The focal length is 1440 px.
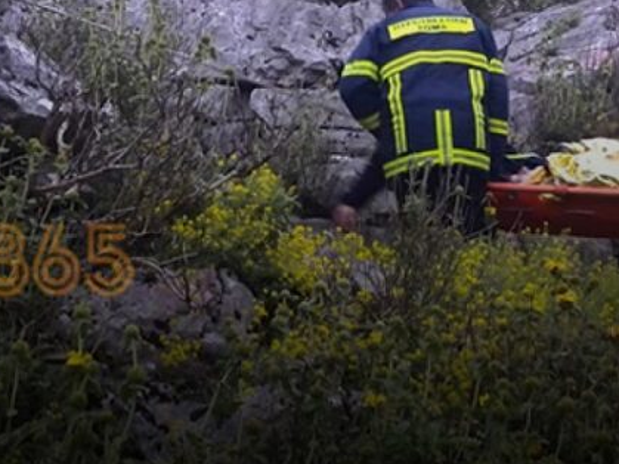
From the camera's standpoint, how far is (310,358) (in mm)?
3407

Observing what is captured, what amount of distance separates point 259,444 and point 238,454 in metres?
0.11

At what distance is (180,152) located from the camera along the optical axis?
4.97m

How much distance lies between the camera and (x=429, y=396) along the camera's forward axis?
3.15 meters

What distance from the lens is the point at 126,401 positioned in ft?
10.2

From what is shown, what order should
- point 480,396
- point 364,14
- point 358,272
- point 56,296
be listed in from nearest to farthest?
1. point 480,396
2. point 56,296
3. point 358,272
4. point 364,14

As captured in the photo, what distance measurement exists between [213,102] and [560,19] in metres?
3.44

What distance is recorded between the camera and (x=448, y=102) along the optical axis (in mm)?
6422

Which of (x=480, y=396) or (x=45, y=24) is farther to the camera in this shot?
(x=45, y=24)

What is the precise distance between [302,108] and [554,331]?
13.7ft

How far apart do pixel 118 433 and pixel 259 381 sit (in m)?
0.48

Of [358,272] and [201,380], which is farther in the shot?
[358,272]

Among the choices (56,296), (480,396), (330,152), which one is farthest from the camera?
(330,152)

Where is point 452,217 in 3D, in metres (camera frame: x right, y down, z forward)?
(0.50, -0.05, 4.98)

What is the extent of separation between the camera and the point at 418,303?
398 cm

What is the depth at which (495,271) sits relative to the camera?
4388 mm

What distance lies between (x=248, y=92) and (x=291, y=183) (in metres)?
1.28

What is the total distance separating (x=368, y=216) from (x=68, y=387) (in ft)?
11.2

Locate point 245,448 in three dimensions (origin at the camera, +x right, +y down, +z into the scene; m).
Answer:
(-0.13, 0.44, 2.97)

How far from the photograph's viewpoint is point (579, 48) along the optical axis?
849 cm

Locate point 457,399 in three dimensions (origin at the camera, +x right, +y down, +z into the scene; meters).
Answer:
(0.32, 0.36, 3.10)

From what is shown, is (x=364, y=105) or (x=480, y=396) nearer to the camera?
(x=480, y=396)

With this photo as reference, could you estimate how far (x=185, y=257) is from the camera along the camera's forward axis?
460 cm
